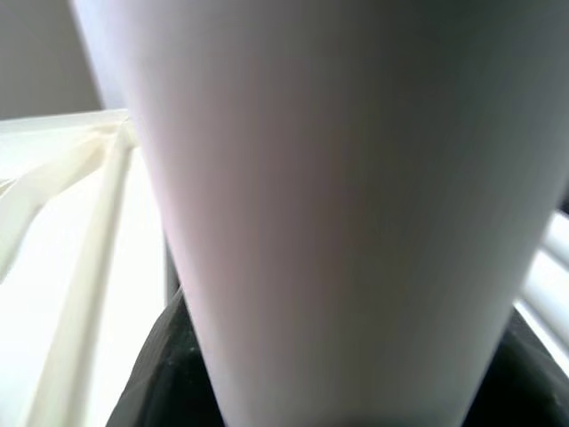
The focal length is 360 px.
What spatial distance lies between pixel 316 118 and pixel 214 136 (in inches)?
0.57

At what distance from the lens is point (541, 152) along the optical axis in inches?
1.97

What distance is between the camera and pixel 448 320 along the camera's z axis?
0.191ft

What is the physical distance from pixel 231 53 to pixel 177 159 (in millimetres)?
18

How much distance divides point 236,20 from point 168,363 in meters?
0.054

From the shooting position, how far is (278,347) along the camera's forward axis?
61 millimetres

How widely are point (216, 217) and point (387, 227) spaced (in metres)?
0.025

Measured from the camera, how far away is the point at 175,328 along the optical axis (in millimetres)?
65

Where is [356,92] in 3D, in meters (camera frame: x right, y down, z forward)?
(0.009, -0.014, 0.044)

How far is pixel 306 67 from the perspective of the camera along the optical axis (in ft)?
0.143

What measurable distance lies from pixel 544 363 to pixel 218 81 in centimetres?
6.8

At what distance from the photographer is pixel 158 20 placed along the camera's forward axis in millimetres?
47

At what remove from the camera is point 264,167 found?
0.049 m

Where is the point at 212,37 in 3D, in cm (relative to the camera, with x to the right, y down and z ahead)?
(-0.9, -2.1, 4.5)

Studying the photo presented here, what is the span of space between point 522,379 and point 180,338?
0.059m

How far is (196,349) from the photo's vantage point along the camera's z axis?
0.209ft

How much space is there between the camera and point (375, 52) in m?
0.042

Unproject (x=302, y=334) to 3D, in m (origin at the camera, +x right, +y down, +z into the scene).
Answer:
(0.003, 0.021, 0.059)
